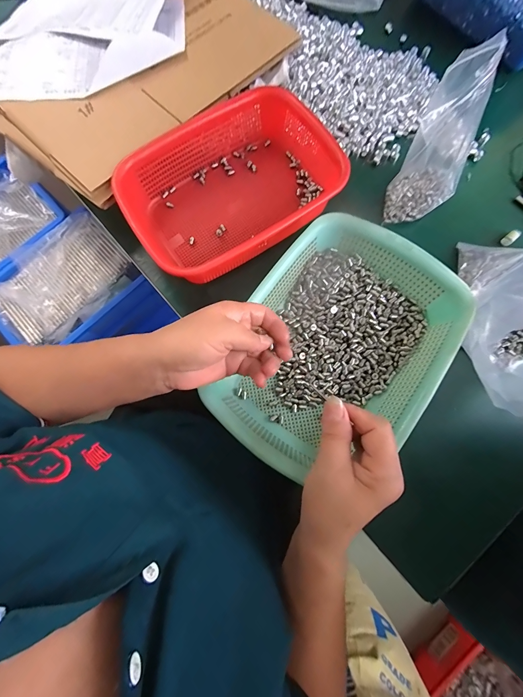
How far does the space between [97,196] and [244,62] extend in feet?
0.988

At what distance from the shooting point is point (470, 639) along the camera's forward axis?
87.9cm

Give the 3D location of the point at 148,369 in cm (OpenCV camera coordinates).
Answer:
(-9.9, 1.8, 26.0)

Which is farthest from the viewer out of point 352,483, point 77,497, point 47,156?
point 47,156

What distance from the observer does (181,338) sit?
0.245 metres

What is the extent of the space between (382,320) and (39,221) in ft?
3.152

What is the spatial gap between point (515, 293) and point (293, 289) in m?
0.252

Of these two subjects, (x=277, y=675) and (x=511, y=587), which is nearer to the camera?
(x=277, y=675)

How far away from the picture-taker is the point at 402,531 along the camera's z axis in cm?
39.2

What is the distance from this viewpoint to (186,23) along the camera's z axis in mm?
476

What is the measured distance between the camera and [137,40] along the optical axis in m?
0.430

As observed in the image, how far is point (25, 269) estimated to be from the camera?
2.671 ft

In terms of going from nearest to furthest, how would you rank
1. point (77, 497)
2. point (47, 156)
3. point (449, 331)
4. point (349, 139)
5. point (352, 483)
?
point (77, 497), point (352, 483), point (449, 331), point (47, 156), point (349, 139)

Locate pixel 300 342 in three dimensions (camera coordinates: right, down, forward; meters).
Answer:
(0.052, -0.008, 0.397)

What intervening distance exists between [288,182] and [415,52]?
1.134ft

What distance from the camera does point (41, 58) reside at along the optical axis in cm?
43.9

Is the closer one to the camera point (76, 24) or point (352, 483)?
point (352, 483)

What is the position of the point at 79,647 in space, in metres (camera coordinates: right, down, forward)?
(-0.090, 0.147, 0.146)

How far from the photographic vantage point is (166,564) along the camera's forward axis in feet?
0.628

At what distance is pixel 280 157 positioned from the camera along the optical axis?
0.475m

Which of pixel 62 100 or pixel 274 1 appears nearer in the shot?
pixel 62 100

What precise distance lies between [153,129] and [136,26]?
0.147 metres

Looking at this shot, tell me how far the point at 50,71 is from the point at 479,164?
67.0cm
